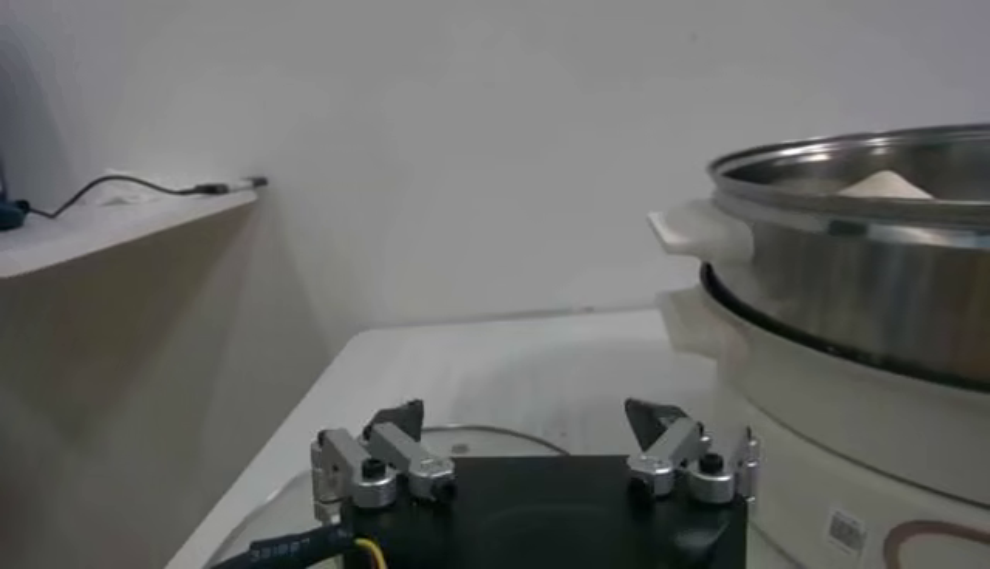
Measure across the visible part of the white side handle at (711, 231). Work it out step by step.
True size ≈ 5.4 cm
Edges: (655, 231), (751, 231)
Size in pixels = 751 - 655 = 96 px
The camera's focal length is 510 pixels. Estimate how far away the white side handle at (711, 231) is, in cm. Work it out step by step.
Depth = focal length × true size / size in pixels = 510 × 5.4 / 96 = 28.7 cm
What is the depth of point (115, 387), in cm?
84.0
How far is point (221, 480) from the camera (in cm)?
87.8
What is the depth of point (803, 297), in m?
0.242
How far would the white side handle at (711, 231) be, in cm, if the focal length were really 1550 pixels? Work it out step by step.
Depth = focal length × true size / size in pixels = 1550 × 5.4 / 96 = 87.2 cm
